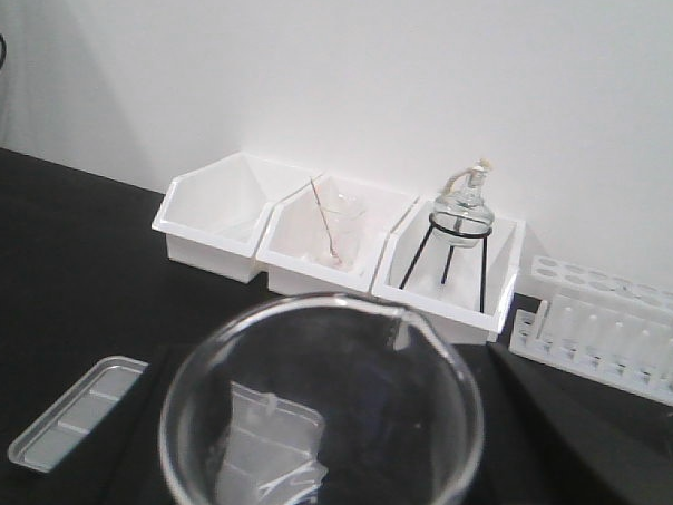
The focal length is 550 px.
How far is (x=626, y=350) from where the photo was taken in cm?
66.2

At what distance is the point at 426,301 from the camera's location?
0.635 m

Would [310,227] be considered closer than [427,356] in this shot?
No

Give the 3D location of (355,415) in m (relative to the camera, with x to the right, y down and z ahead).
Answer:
(0.004, 0.034, 0.116)

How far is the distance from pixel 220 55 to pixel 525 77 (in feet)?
1.511

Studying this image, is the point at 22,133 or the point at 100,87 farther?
the point at 22,133

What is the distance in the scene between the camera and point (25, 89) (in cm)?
102.4

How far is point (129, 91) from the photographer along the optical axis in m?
0.945

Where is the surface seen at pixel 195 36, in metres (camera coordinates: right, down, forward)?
(-0.223, -0.343, 0.863)

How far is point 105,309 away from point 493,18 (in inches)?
23.73

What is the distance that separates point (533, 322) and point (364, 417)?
0.632 m

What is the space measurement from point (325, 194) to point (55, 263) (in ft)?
1.246

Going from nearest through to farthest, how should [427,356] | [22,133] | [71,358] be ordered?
[427,356]
[71,358]
[22,133]

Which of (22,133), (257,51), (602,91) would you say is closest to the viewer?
(602,91)

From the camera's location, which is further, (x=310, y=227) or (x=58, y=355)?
(x=310, y=227)

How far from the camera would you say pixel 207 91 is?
2.926 feet

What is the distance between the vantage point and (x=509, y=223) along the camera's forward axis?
792 millimetres

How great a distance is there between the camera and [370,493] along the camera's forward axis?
0.111 metres

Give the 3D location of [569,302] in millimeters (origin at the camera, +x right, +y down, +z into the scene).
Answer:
(279, 60, 667)

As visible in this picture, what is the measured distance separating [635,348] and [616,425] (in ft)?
0.384

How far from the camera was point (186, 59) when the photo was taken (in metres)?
0.885

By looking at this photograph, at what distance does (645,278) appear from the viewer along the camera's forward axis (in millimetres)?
764

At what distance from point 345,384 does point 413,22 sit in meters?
0.722
